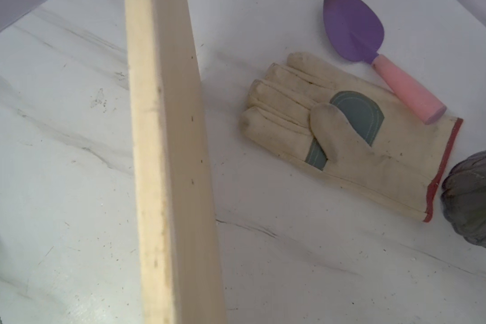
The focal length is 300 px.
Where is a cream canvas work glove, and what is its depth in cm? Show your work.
Position in the image: (328, 120)
Endpoints: (250, 88), (443, 171)
Span in pixels = sqrt((443 - 250)^2 + (171 - 88)^2) = 210 px
Physical span ≈ 24.7 cm
Distance = focal length * physical span / span in pixels = 300 * 24.7 / 210 = 35.3 cm
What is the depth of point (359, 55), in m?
0.397
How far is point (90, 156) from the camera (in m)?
0.394
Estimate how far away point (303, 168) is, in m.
0.366
